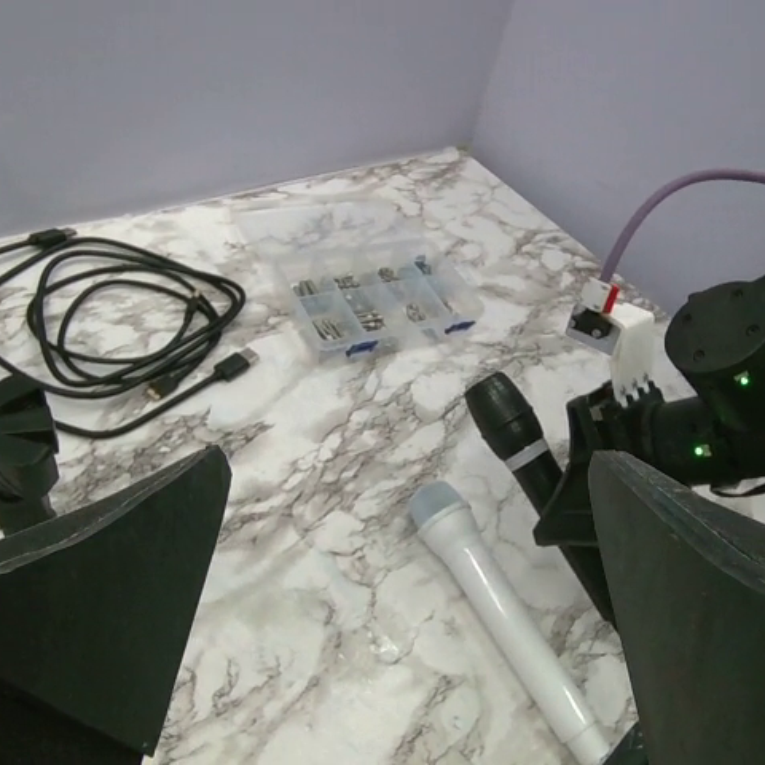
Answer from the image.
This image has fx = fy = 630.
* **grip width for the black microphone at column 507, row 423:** 4.0 cm
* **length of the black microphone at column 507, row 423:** 9.7 cm
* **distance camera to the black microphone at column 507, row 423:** 46.8 cm
